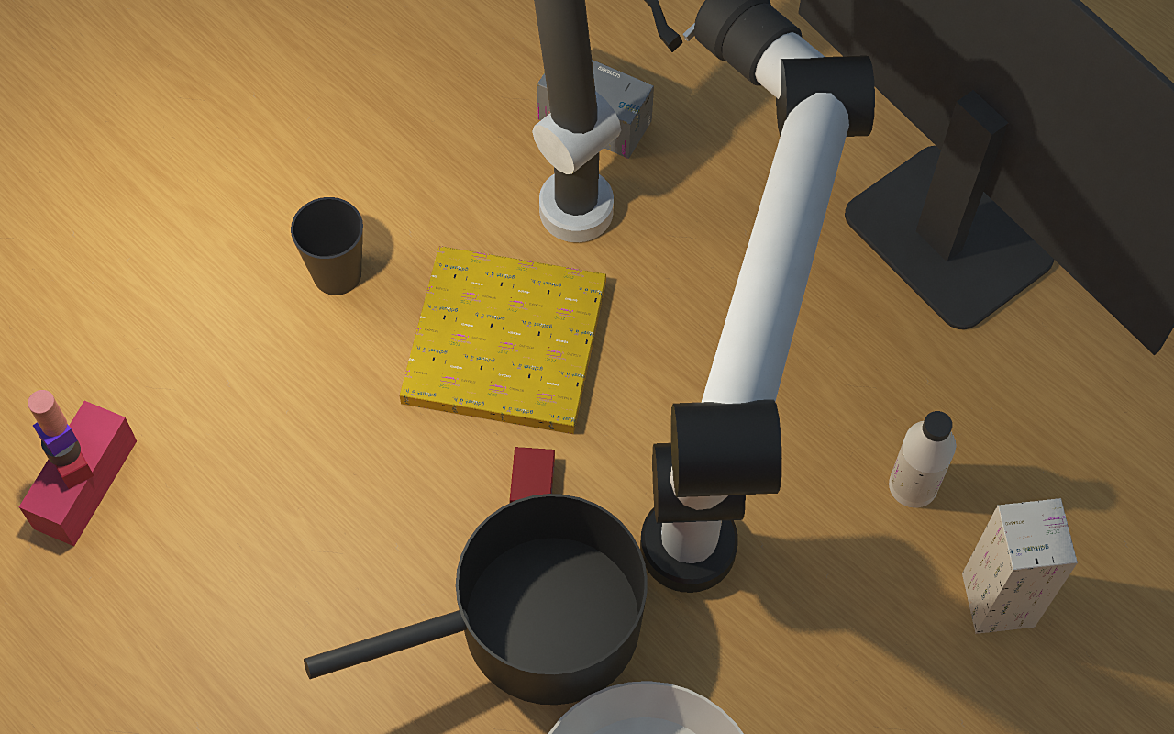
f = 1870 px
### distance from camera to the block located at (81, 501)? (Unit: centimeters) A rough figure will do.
206 centimetres

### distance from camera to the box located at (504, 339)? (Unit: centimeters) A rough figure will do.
218 centimetres

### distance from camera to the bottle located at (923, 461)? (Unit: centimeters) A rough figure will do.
201 centimetres

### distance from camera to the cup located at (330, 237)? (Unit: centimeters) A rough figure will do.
223 centimetres

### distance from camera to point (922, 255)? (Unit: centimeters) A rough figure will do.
225 centimetres

